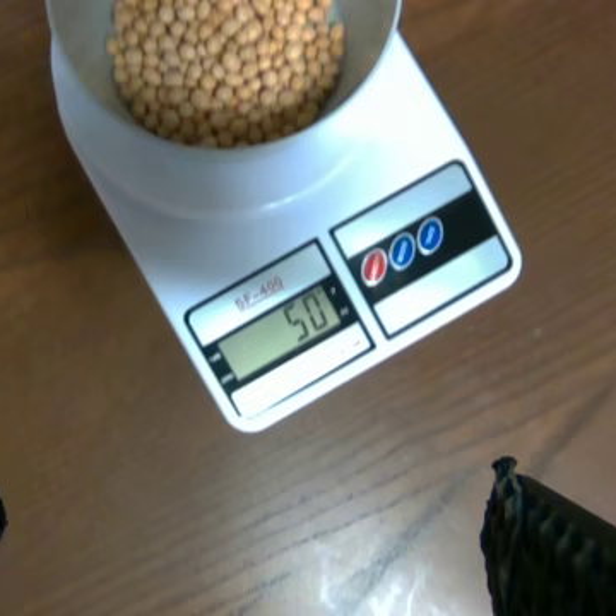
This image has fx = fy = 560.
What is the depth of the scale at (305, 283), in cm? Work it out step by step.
Real size ≈ 15.1 cm
Edges: (131, 251), (429, 85)
Size in the image = sqrt((429 - 131)^2 + (251 - 85)^2) = 341 px
Distance from the camera = focal length * real size / size in the image = 560 * 15.1 / 341 = 24.8 cm
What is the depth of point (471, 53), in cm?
27.1
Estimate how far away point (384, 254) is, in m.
0.245
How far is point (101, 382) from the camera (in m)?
0.259
